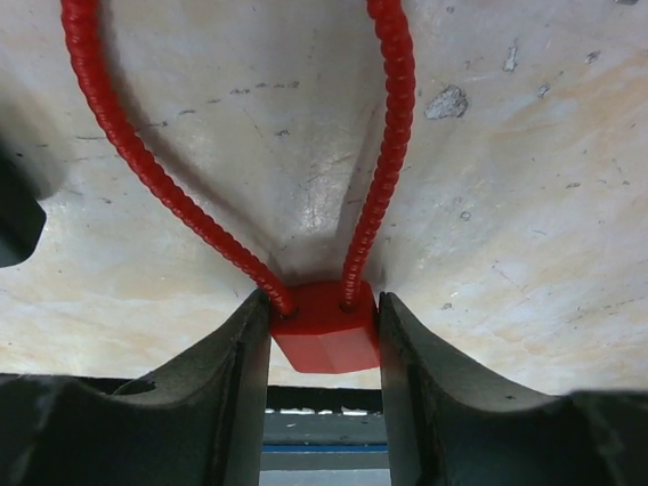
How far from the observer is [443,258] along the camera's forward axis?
140 mm

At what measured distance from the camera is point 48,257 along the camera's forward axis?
0.127 m

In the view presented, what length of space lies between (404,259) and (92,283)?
9.8 centimetres

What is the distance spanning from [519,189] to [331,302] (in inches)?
2.47

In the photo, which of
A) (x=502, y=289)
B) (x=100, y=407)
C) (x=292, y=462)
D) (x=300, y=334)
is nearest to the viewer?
(x=100, y=407)

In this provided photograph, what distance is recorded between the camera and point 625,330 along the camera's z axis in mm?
193

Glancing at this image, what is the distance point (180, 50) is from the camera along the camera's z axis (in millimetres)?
82

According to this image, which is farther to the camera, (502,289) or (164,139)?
(502,289)

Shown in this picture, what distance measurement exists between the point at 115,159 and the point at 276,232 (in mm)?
45

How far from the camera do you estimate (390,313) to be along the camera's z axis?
12.6 centimetres

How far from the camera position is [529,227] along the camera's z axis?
0.430ft

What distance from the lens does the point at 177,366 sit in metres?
0.080

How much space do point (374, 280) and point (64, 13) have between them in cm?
10.8

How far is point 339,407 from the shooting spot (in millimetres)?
251

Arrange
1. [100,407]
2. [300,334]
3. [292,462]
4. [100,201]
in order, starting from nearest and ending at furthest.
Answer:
[100,407] < [100,201] < [300,334] < [292,462]

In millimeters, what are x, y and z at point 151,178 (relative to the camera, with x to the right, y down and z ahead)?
(-38, -14, 98)

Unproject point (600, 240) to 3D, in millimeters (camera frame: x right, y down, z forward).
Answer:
(87, -1, 138)

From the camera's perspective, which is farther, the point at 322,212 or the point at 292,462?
the point at 292,462

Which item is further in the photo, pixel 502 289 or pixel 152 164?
pixel 502 289

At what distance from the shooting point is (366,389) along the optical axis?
7.4 centimetres

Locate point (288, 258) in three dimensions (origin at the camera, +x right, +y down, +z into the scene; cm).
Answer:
(-1.1, 0.5, 13.5)

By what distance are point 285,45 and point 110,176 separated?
0.053m

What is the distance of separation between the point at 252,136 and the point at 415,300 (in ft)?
0.295
